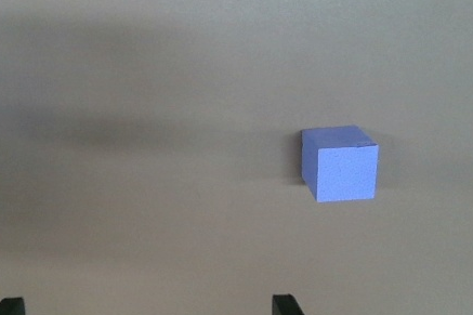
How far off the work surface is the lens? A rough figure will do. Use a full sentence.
The lens's height over the work surface is 45 cm.
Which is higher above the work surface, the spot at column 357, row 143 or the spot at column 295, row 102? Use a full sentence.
Of the spot at column 357, row 143 and the spot at column 295, row 102, the spot at column 357, row 143 is higher.
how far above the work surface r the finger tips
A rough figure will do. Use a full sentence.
The tool tip's height over the work surface is 31 cm.
